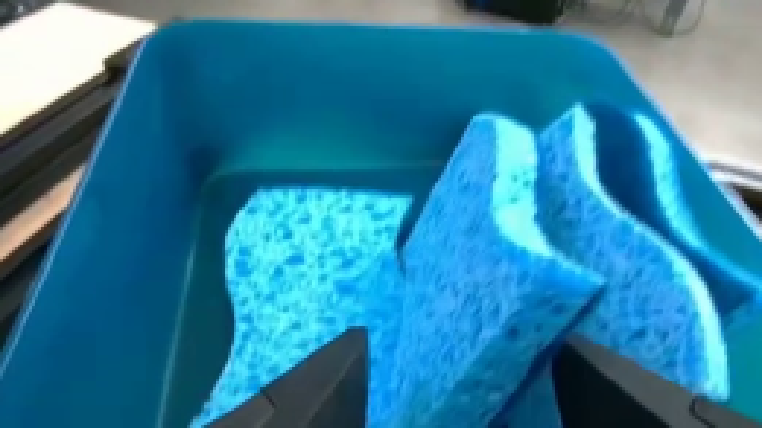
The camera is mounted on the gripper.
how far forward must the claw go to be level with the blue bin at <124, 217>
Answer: 5.0 cm
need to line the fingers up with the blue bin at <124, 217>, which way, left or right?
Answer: left
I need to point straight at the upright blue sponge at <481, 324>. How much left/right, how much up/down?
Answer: right 0.3 cm and up 0.5 cm
